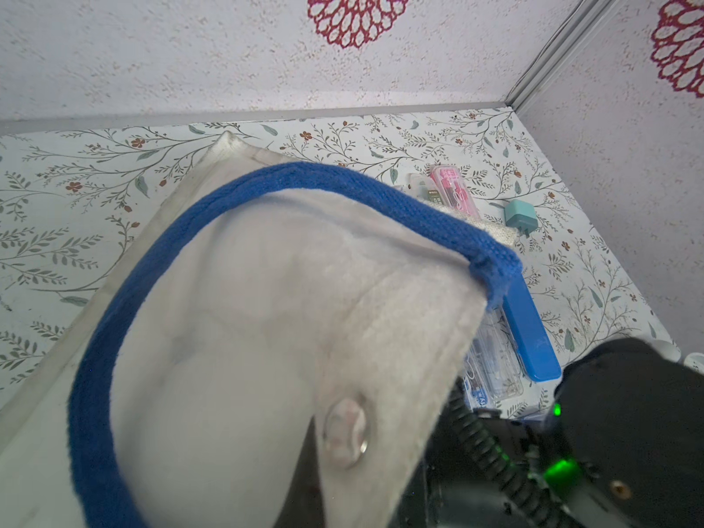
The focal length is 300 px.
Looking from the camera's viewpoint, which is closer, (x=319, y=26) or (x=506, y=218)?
(x=319, y=26)

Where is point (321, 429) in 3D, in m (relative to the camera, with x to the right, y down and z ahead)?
(-0.008, 0.038, 0.073)

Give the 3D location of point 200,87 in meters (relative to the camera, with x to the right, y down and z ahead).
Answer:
(-0.221, -0.241, 0.418)

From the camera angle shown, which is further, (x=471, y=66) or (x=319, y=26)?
(x=471, y=66)

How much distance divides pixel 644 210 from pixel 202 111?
2.599ft

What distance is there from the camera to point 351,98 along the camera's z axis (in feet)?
1.761

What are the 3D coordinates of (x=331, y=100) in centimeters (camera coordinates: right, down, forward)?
(-3.8, -27.3, 52.4)

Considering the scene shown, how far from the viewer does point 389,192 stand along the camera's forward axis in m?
0.125

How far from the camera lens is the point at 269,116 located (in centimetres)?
45.6

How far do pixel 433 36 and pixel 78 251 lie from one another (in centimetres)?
58.6

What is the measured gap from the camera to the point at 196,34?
0.362m

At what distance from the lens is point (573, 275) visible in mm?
501

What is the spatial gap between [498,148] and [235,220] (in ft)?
1.882

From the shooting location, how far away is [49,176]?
0.325 metres

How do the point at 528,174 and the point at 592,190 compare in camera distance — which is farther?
the point at 592,190

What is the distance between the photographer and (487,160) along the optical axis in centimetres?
55.8

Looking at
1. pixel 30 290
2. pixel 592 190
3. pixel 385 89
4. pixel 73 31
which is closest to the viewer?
pixel 30 290

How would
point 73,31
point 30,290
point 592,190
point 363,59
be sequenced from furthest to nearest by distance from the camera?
point 592,190, point 363,59, point 73,31, point 30,290

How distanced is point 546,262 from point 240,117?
0.530 metres

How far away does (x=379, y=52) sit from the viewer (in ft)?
1.593

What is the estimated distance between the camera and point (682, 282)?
1.793 ft

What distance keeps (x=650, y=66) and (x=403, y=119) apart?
42.2cm

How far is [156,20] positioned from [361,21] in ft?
0.892
